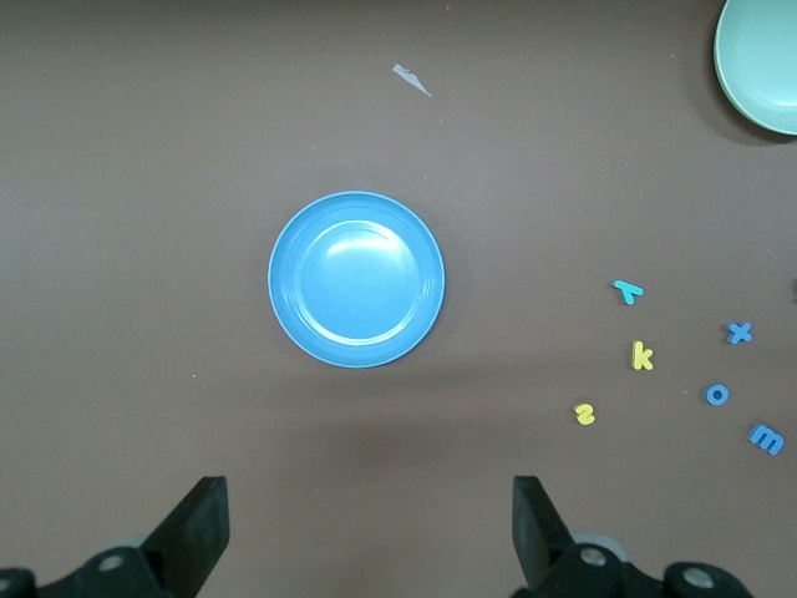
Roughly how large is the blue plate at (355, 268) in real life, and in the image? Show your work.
Real size ~ 19.9 cm
Edges: (294, 217), (419, 342)
Size in the image = sqrt((419 - 294)**2 + (342 - 217)**2) = 177 px
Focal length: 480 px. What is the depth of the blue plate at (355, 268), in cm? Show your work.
Depth = focal length * real size / size in the image = 480 * 19.9 / 177 = 54.0 cm
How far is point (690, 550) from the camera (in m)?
0.58
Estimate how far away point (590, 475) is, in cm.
57.8
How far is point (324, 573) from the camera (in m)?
0.59
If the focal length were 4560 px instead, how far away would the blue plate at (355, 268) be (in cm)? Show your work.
Depth = focal length * real size / size in the image = 4560 * 19.9 / 177 = 512.7 cm
